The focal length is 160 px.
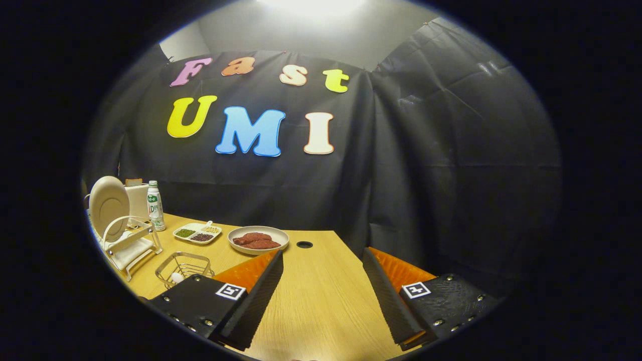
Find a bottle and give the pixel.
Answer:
[154,206]

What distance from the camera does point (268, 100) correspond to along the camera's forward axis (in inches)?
30.40

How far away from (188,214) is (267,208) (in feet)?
1.445

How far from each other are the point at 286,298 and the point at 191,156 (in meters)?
0.840

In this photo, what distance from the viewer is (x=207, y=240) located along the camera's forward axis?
370mm

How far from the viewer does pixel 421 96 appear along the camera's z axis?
0.588 m

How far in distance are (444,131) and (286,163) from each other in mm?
754

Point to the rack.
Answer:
[131, 244]

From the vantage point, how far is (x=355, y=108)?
3.016 ft

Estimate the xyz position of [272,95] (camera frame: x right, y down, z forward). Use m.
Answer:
(-0.308, -0.611, 0.779)

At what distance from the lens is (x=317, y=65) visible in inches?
34.53

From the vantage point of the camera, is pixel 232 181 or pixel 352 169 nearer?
pixel 232 181

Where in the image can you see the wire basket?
[184, 267]

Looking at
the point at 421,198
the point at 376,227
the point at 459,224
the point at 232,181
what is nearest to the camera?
the point at 459,224

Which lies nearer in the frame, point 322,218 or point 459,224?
point 459,224

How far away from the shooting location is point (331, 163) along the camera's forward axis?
858mm

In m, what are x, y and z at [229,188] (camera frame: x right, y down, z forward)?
(-0.467, 0.009, 0.704)

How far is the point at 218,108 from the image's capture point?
26.31 inches

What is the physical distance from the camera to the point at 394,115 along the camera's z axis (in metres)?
0.787

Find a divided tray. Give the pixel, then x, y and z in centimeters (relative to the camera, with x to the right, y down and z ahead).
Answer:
(197, 233), at (-40.8, 16.9, 38.7)

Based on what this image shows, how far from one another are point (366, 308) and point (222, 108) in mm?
1081

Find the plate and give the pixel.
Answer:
(109,207)
